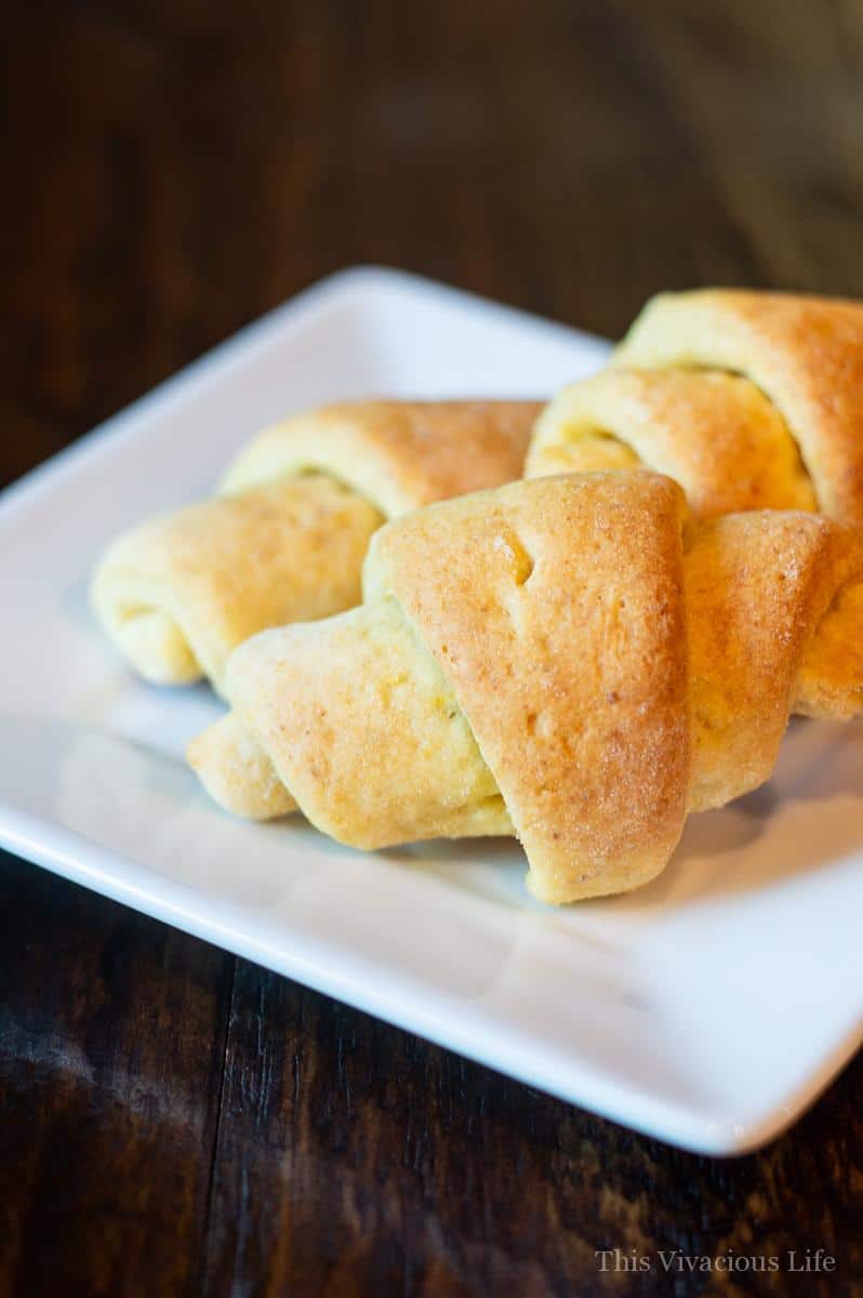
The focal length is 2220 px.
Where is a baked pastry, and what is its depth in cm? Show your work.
Pixel: (294, 526)
Opposite edges: (111, 635), (528, 401)
Apparent span = √((528 - 111)² + (635 - 401)²) = 478 px
Real span ≈ 8.0 cm
Depth = focal length · real span / apparent span = 2220 · 8.0 / 478 = 37.2 cm
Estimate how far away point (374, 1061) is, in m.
0.314
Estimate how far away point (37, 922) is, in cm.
33.6
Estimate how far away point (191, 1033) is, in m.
0.319
